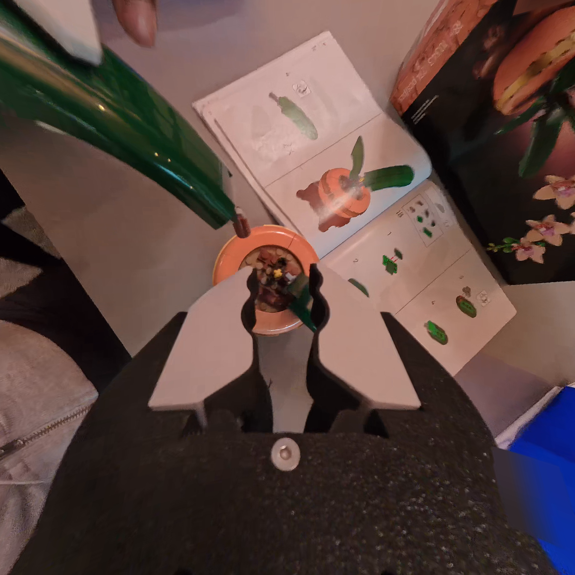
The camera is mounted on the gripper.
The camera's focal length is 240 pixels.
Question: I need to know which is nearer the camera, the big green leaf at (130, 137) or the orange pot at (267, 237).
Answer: the big green leaf

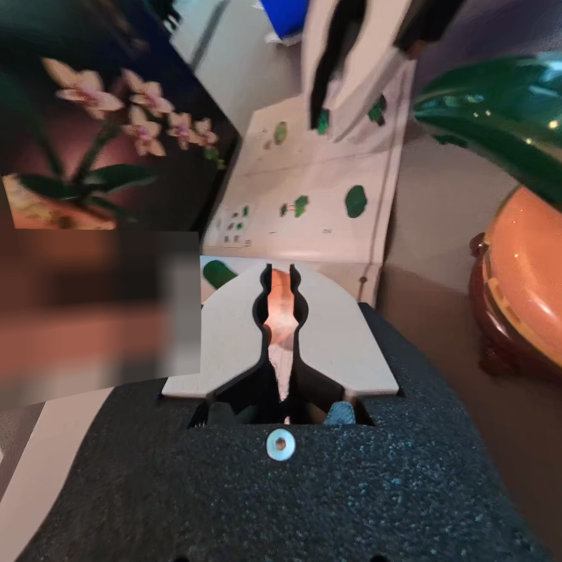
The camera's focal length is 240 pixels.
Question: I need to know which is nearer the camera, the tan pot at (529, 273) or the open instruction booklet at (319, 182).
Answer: the tan pot

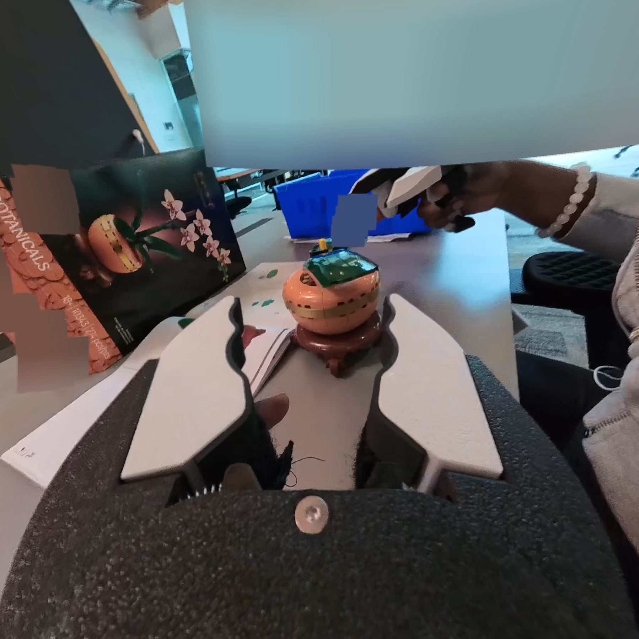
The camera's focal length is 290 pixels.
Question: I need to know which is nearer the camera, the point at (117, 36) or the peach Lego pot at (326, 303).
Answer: the peach Lego pot at (326, 303)

